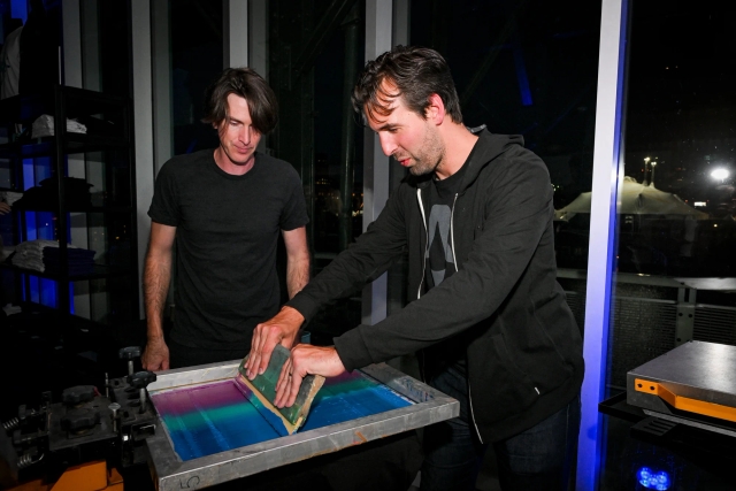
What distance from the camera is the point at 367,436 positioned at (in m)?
0.92

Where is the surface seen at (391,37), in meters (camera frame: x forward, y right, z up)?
(2.41, 0.12, 1.04)

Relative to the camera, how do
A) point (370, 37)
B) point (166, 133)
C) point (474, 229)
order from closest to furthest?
point (474, 229), point (370, 37), point (166, 133)

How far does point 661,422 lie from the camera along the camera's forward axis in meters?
1.17

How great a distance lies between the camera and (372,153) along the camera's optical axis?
2.44m

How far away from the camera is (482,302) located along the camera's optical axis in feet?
3.43

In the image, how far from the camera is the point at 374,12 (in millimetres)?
2320

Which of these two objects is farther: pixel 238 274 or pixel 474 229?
pixel 238 274

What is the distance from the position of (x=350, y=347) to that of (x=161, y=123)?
3.16 metres

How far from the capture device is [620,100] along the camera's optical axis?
1.83 meters

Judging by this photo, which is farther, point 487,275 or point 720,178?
point 720,178

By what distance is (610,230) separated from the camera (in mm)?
1844

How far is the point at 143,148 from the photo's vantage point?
3504mm

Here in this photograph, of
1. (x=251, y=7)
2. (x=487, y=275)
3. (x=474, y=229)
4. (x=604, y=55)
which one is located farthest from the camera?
(x=251, y=7)

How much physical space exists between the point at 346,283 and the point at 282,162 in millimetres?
840

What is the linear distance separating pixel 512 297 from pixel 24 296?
4.62 m

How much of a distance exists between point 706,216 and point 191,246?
1.98m

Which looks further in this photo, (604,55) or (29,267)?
(29,267)

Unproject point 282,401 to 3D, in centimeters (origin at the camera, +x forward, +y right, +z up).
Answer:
(101, -18, -33)

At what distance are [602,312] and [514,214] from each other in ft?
3.32

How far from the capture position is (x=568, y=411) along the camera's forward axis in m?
1.38

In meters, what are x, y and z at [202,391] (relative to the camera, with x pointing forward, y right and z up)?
(1.22, -0.42, -0.37)

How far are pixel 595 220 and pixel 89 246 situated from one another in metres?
3.74
